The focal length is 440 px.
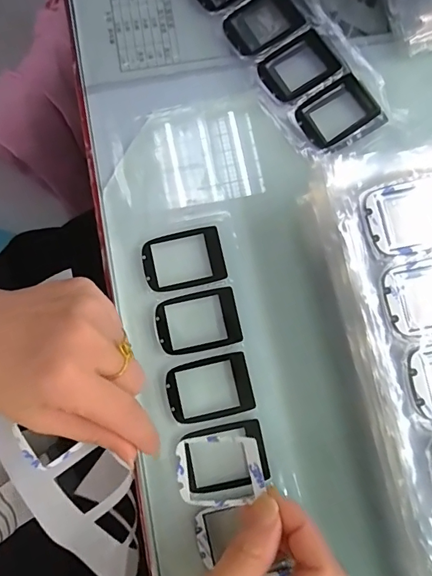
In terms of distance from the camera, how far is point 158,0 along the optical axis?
0.999 feet

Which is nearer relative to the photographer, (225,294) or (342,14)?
(225,294)

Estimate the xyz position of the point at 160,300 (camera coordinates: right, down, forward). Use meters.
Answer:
(-0.036, 0.007, 0.281)

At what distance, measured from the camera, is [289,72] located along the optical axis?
0.297 meters

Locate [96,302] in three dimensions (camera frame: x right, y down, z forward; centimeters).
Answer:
(-6.4, 0.7, 23.5)

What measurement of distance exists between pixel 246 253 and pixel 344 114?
0.117m

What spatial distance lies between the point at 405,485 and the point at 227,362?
0.112m

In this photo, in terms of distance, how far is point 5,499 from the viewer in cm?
29.6

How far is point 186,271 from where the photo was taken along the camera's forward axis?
28.3 cm

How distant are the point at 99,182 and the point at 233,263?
0.105 m

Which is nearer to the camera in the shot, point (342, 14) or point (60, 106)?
point (342, 14)

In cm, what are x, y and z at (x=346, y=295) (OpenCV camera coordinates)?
(6.9, 0.3, 23.7)

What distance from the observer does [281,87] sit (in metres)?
0.296

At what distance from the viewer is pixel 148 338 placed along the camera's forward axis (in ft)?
0.914

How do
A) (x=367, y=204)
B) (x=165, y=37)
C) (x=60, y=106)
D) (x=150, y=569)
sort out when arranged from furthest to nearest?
(x=60, y=106), (x=165, y=37), (x=150, y=569), (x=367, y=204)

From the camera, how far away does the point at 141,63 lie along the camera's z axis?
30.0 cm

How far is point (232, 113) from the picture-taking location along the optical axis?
295mm

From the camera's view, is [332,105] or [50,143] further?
[50,143]

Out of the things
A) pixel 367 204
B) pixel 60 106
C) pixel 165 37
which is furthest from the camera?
pixel 60 106

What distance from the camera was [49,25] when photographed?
1.649ft

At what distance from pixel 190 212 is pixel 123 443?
144mm

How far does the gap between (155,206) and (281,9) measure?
16.8 centimetres

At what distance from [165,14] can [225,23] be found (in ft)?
0.148
